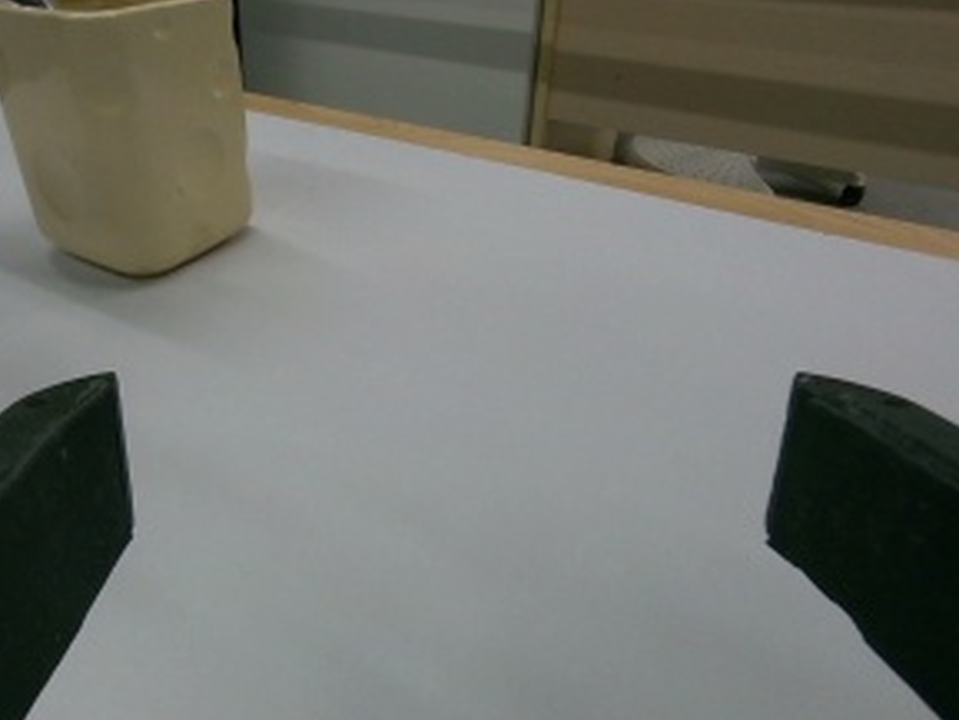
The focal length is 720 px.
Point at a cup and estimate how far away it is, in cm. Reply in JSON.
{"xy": [124, 121], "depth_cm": 27.5}
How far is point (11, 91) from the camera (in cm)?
28.9
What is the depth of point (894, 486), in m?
0.067
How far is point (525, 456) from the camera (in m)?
0.224
